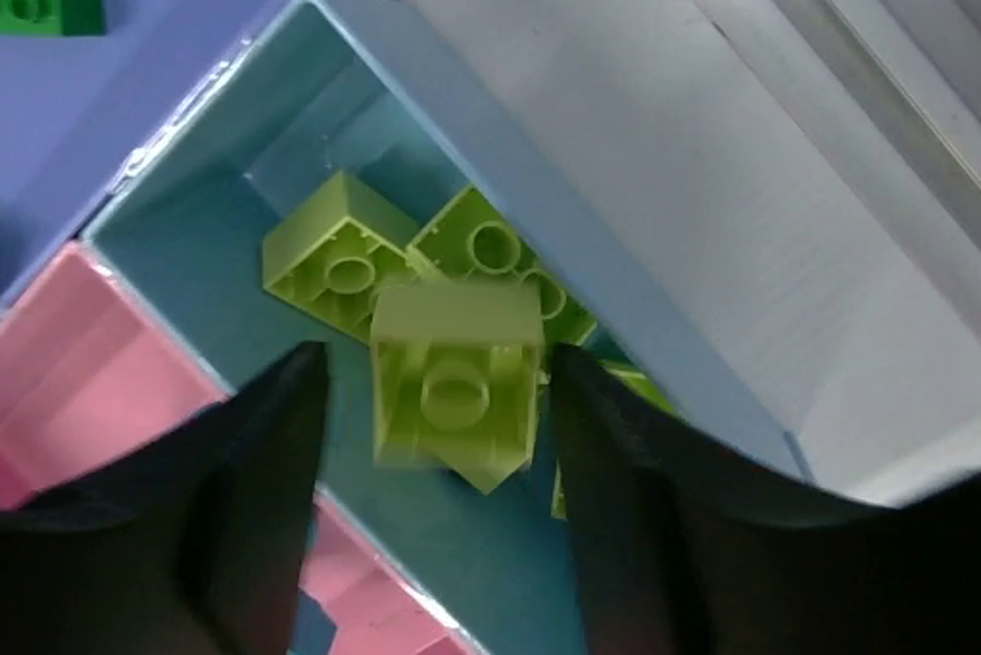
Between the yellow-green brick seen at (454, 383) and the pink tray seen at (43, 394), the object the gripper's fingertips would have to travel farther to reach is the pink tray.
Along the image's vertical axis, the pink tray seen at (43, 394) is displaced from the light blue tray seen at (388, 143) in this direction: down.
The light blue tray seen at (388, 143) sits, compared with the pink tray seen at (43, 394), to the right in the photo.
